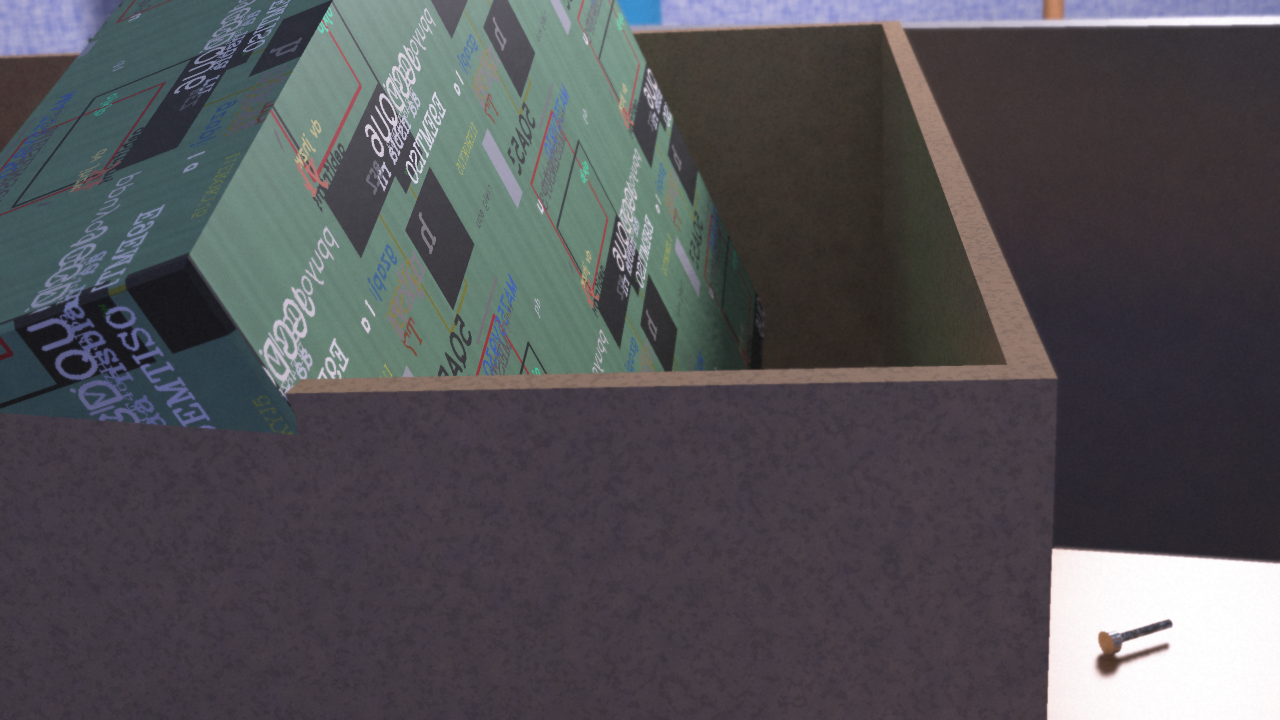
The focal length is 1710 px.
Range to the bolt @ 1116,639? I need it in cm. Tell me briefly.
It's roughly 47.5 centimetres from the lens.

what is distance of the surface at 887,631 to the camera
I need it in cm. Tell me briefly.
Roughly 21.1 centimetres from the viewpoint.

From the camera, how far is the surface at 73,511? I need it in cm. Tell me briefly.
21.5 centimetres.

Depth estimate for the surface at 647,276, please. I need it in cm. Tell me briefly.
35.8 centimetres from the camera.

